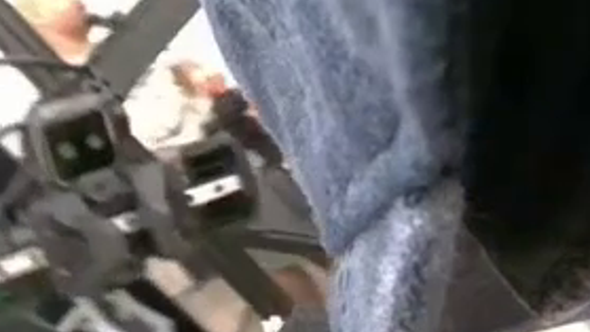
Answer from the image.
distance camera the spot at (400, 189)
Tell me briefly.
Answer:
Estimated at 7.1 cm.
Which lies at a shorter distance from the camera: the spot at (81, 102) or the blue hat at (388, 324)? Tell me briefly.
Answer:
Looks like the blue hat at (388, 324).
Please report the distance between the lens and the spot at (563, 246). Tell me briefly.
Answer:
Maybe 8.5 cm.
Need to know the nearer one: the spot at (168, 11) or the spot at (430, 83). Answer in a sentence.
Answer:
The spot at (430, 83) is nearer the lens.
